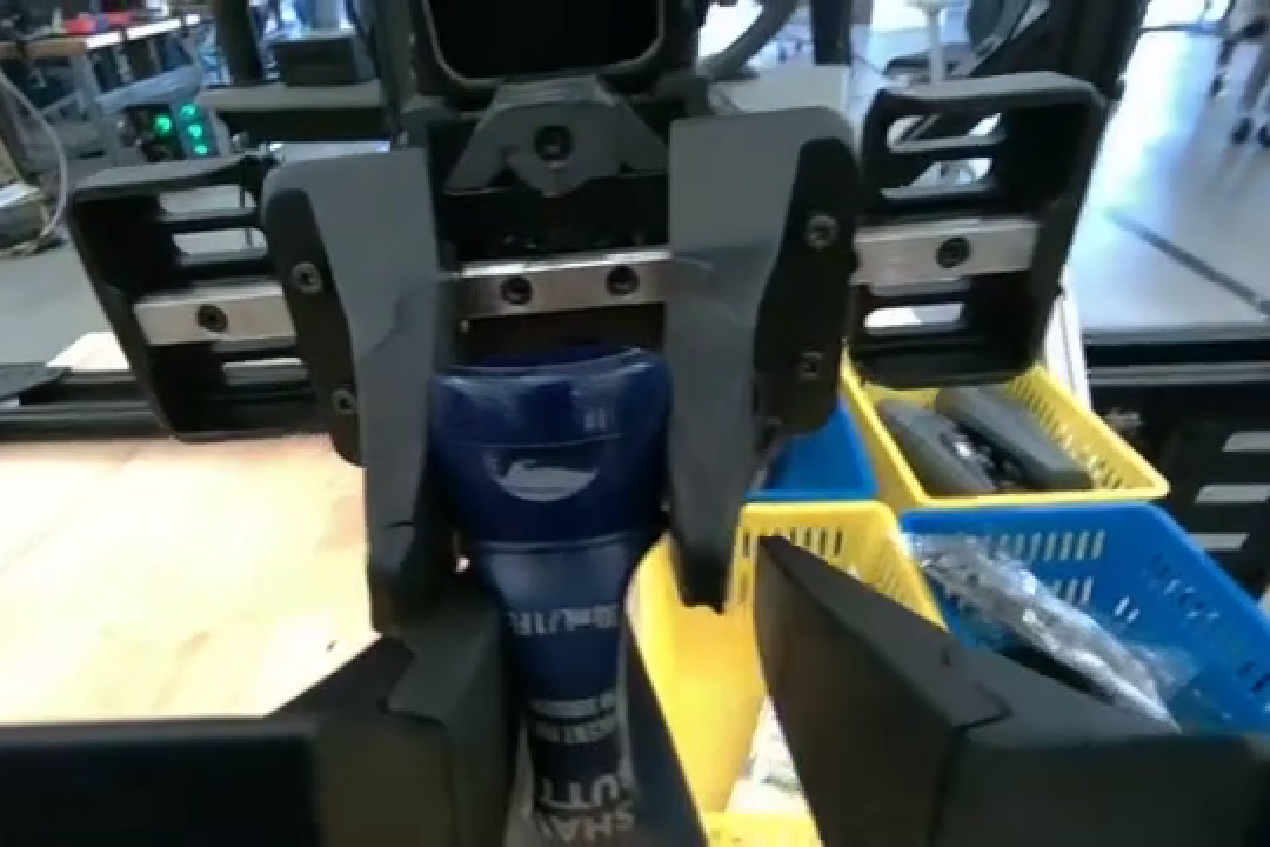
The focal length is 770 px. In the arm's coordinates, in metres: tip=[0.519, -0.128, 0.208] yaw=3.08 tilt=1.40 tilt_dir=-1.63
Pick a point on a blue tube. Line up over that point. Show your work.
Blue tube: at (546, 587)
Going straight down, the gripper lands at: (641, 564)
Offset right in the picture ≈ -0.012 m
Offset up in the picture ≈ -0.020 m
Picture right, in the arm's axes = (cos(yaw), sin(yaw)) = (cos(3.08), sin(3.08)) = (-0.998, 0.062)
Picture up, in the arm's axes = (-sin(yaw), cos(yaw)) = (-0.062, -0.998)
Move = offset right × picture right + offset up × picture up = -0.012 × (-0.998, 0.062) + (-0.020) × (-0.062, -0.998) = (0.013, 0.019) m
Target = tip + move = (0.519, -0.128) + (0.013, 0.019) = (0.532, -0.109) m
Length of the move = √(0.013² + 0.019²) = 0.023 m
Already lined up (within 0.02 m)? 0.023 ≥ 0.02, so no
